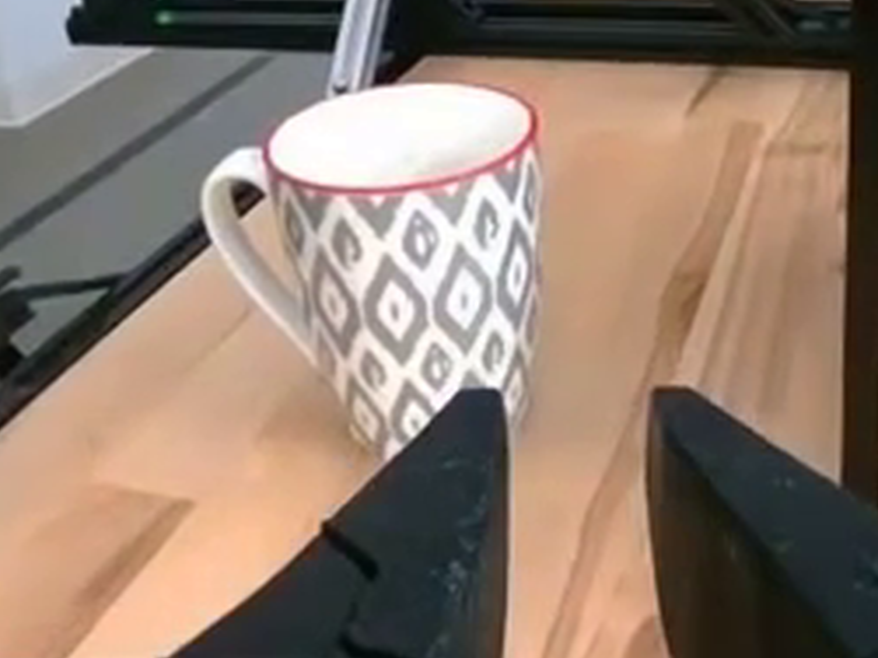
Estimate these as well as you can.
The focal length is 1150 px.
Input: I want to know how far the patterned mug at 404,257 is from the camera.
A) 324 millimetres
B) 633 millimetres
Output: A) 324 millimetres
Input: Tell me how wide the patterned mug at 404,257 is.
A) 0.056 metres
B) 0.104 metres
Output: B) 0.104 metres
